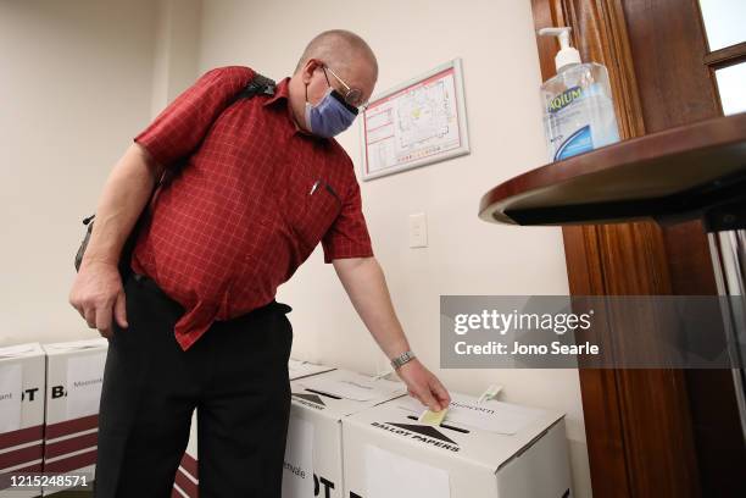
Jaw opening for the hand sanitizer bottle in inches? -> 4
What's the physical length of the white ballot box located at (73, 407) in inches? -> 22
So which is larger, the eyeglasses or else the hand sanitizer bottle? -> hand sanitizer bottle
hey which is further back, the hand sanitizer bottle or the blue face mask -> blue face mask
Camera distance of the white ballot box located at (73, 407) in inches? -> 61
